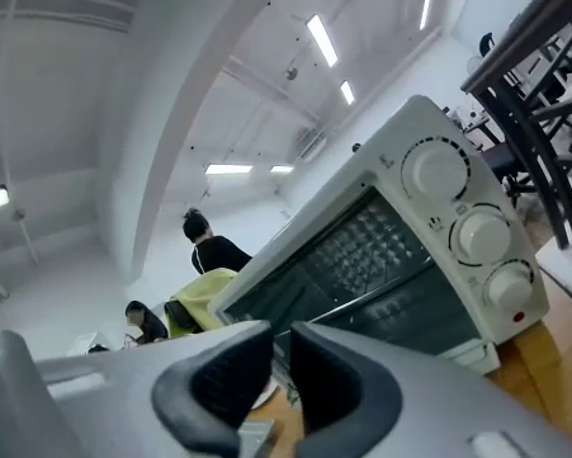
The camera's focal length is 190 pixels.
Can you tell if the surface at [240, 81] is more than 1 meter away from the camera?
Yep.
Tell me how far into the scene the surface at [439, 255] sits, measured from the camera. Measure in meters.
0.135
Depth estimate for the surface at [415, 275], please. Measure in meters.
0.185
